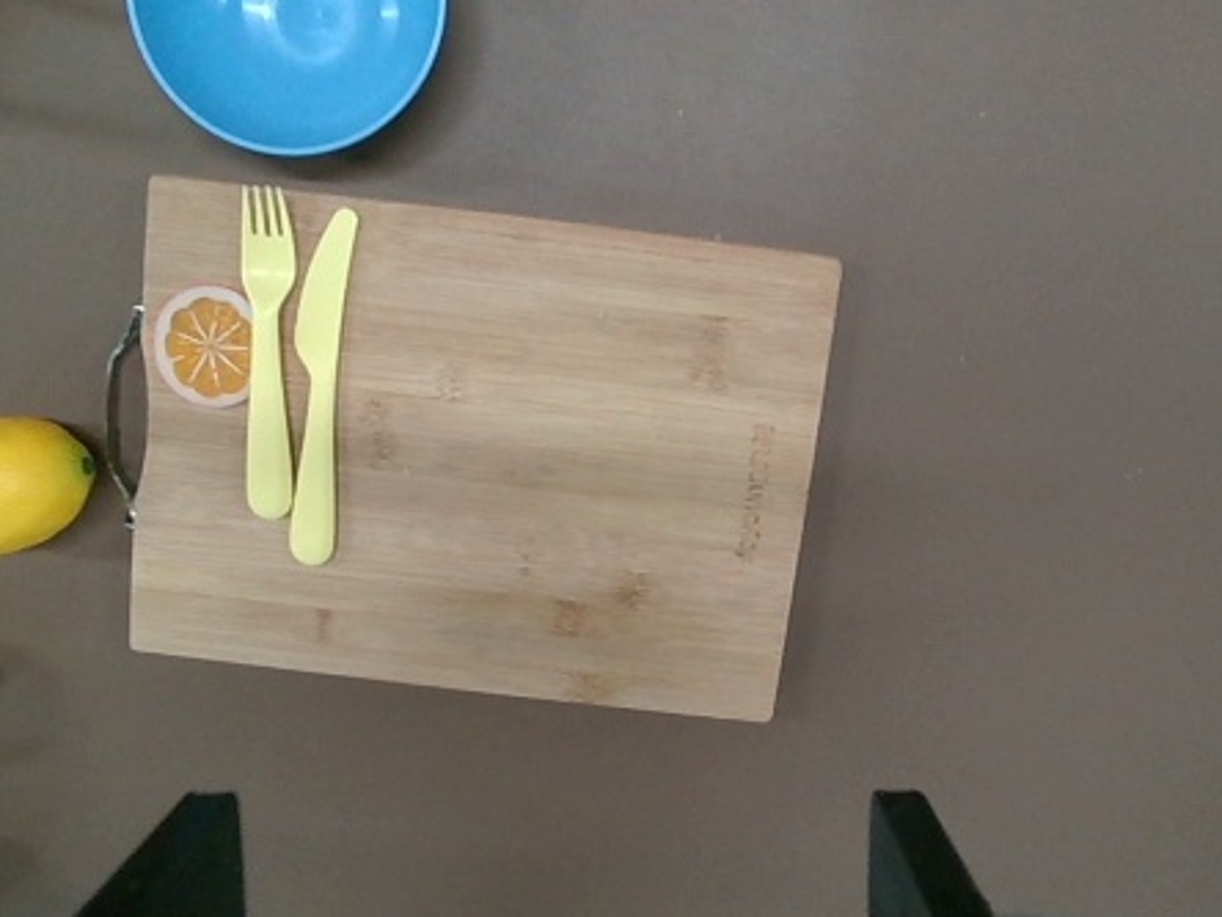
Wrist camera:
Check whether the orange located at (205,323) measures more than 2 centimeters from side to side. Yes.
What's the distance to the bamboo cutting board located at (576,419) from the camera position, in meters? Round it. 0.52 meters.
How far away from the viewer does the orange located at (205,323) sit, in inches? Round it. 20 inches.
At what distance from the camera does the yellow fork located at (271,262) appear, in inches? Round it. 20 inches.
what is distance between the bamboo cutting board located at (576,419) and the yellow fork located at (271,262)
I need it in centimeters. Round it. 16 centimeters.
